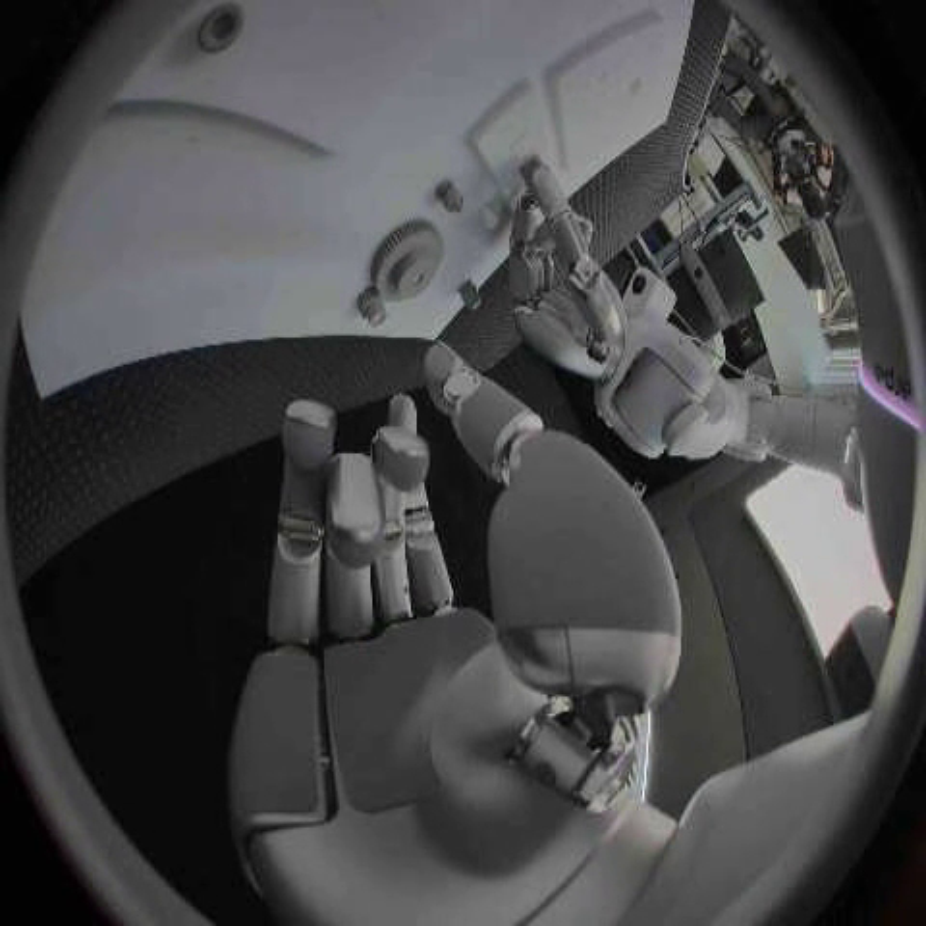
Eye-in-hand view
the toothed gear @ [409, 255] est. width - 2 inches.
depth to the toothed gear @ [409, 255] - 6 inches.
